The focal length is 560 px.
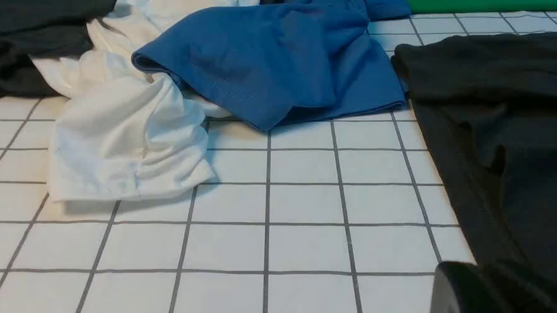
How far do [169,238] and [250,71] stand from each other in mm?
154

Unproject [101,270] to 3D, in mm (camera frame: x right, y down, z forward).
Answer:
(-101, 65, 319)

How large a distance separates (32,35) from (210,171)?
0.220 meters

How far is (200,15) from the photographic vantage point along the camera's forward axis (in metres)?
0.462

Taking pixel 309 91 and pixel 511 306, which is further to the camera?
pixel 309 91

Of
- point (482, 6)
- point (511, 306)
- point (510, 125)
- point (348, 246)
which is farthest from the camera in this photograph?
point (482, 6)

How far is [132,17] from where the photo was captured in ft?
1.618

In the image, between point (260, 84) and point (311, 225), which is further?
point (260, 84)

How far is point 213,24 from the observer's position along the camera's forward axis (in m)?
0.453

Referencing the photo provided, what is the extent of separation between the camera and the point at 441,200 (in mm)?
368

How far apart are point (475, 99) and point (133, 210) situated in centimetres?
27.3

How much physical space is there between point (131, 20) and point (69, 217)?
205 mm

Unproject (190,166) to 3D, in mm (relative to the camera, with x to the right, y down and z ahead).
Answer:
(-60, 7, 386)

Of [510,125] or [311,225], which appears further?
[510,125]

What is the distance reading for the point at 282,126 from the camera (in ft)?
1.454

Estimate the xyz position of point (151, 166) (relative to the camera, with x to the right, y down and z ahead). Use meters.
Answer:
(-0.086, 0.007, 0.381)

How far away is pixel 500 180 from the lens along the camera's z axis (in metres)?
0.374

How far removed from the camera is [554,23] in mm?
605

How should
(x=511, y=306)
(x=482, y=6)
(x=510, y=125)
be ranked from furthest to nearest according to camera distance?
(x=482, y=6)
(x=510, y=125)
(x=511, y=306)

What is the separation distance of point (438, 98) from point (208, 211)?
21.1cm

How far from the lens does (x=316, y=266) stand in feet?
1.053

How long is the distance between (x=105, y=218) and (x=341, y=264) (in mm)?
151

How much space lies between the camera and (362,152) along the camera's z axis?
41.3 centimetres
